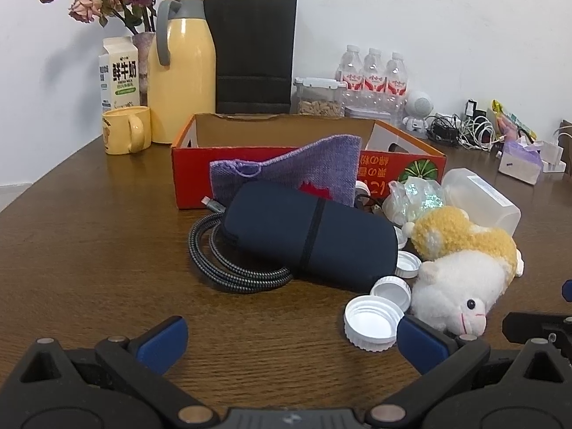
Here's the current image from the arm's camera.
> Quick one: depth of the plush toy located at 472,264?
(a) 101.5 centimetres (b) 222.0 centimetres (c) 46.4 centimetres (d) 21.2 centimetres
(d) 21.2 centimetres
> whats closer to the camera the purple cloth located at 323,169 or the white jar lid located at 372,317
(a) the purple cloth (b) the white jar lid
(b) the white jar lid
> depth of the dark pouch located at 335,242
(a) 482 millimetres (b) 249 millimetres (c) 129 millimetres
(b) 249 millimetres
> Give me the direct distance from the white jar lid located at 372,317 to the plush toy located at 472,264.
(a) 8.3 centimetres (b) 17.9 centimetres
(a) 8.3 centimetres
